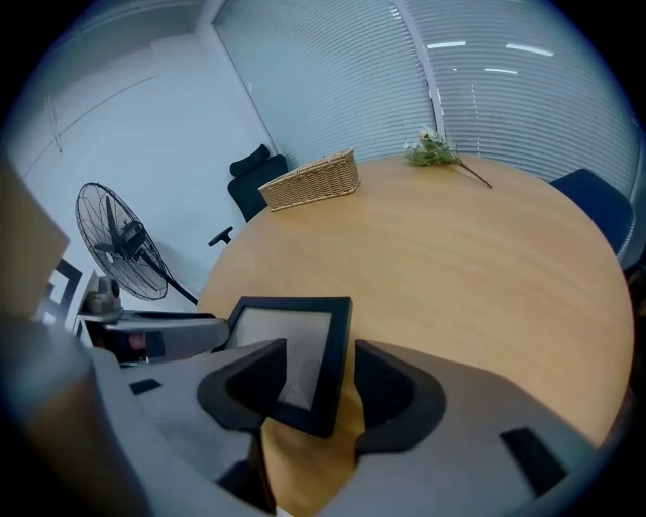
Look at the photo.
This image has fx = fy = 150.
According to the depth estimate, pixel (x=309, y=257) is 0.230 metres from the camera.
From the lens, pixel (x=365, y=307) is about 0.140 metres away.
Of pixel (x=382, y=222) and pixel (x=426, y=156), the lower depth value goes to pixel (x=382, y=222).
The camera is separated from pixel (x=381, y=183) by 0.362 metres.
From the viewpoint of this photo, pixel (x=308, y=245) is 0.255 metres away.
